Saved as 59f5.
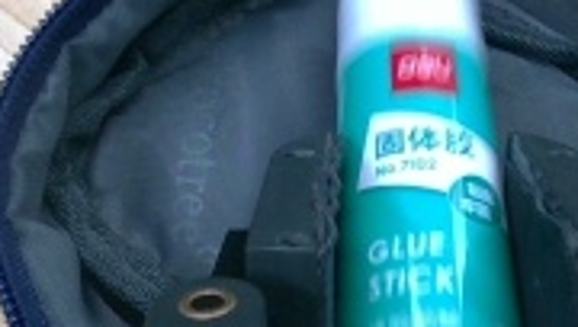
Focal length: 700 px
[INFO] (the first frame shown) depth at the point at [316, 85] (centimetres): 14.1
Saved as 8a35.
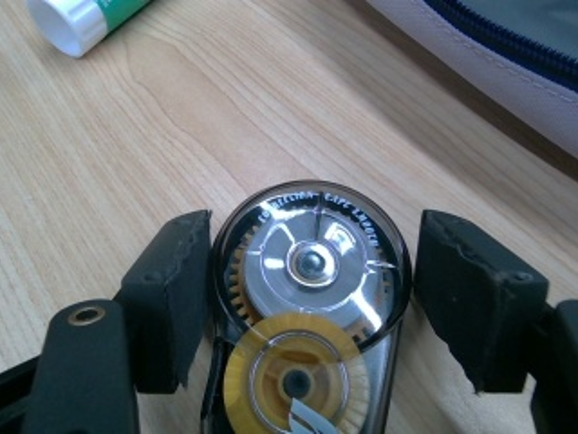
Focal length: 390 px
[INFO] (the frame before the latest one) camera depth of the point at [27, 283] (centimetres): 10.3
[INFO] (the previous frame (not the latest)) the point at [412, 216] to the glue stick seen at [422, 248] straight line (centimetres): 0.4
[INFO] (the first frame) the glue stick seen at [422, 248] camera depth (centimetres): 8.5
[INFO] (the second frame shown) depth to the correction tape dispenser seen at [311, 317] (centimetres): 7.6
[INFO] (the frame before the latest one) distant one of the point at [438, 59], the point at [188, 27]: point at [188, 27]
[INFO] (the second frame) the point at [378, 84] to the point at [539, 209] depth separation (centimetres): 2.8
